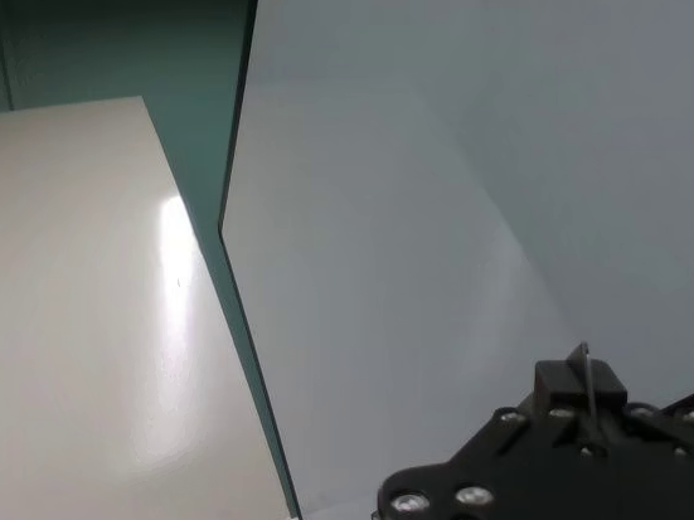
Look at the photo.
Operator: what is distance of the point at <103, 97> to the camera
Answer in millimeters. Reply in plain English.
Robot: The point at <103, 97> appears at a camera distance of 1924 mm.
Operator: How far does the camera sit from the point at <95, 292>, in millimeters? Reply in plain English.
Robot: Measured from the camera, the point at <95, 292> is 1478 mm away.
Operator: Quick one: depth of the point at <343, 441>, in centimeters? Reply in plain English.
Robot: Looking through the camera, the point at <343, 441> is about 65.9 cm away.
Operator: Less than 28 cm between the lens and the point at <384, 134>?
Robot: No.
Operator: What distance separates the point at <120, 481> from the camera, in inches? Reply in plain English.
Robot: The point at <120, 481> appears at a camera distance of 48.9 in.
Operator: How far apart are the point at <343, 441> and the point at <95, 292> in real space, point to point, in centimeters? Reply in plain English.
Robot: The direct distance between the point at <343, 441> and the point at <95, 292> works out to 95.1 cm.
